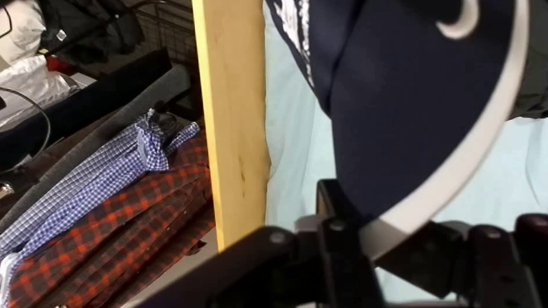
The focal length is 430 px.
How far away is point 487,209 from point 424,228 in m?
0.644

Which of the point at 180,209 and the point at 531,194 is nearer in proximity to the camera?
the point at 531,194

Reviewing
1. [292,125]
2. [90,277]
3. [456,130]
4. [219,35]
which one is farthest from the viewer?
[90,277]

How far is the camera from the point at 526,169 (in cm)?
62.5

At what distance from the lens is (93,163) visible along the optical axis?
1.209m

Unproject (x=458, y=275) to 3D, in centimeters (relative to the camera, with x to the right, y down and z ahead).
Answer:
(4.2, 2.8, 9.8)

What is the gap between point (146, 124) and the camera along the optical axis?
1.266 metres

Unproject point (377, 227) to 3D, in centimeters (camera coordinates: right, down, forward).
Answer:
(3.1, 2.2, 12.6)

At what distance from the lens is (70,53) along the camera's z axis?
220.7cm

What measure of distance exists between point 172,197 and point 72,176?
276mm

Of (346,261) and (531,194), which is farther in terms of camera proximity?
(531,194)

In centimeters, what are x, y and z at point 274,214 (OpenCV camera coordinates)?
(0.1, 13.5, 95.4)

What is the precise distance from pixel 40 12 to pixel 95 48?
0.287 meters

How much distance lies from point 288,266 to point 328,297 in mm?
29

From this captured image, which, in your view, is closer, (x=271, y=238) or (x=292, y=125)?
(x=271, y=238)

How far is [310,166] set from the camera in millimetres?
834

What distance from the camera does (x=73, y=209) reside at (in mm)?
1147

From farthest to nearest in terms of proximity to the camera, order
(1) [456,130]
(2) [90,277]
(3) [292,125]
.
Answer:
(2) [90,277] > (3) [292,125] > (1) [456,130]

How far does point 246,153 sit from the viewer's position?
2.703 ft

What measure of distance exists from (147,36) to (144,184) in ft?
3.957

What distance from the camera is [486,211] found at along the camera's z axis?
2.286 feet

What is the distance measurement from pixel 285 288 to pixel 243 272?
0.021 metres

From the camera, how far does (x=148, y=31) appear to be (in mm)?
2178
